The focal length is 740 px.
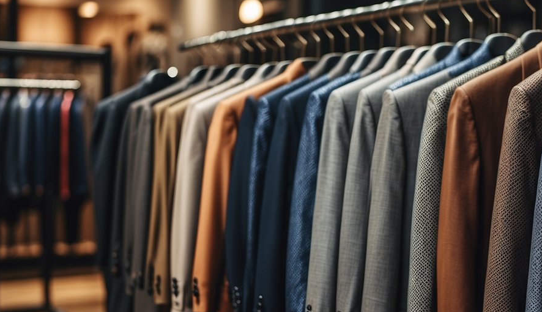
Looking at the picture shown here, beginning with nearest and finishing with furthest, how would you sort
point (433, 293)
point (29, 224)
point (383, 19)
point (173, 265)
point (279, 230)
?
1. point (433, 293)
2. point (279, 230)
3. point (173, 265)
4. point (383, 19)
5. point (29, 224)

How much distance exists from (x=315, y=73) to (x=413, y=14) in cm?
152

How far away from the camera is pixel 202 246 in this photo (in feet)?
7.23

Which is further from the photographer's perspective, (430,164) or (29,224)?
(29,224)

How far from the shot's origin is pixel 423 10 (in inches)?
81.2

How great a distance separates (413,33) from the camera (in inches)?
132

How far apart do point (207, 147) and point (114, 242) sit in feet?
2.26

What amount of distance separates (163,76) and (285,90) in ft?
3.38

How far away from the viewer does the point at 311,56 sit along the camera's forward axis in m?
4.28

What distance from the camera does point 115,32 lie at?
22.3ft

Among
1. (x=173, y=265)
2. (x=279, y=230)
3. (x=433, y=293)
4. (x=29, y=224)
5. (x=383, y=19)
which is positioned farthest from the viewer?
(x=29, y=224)

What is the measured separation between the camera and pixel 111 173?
2865mm

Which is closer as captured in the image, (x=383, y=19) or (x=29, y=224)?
(x=383, y=19)

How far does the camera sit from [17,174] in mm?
5142

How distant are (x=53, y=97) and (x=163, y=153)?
3064 millimetres

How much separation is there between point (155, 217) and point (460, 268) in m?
1.29

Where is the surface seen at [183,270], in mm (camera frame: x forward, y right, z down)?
(2289, -271, 355)

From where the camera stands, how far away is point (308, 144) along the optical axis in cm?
190

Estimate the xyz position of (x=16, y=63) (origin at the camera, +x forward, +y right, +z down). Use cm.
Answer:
(632, -213, -77)

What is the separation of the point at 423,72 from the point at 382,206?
1.16 ft

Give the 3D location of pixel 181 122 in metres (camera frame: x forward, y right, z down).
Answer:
(2.50, -0.30, -0.11)

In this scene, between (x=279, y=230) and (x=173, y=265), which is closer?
(x=279, y=230)

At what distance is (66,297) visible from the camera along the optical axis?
5.87 m
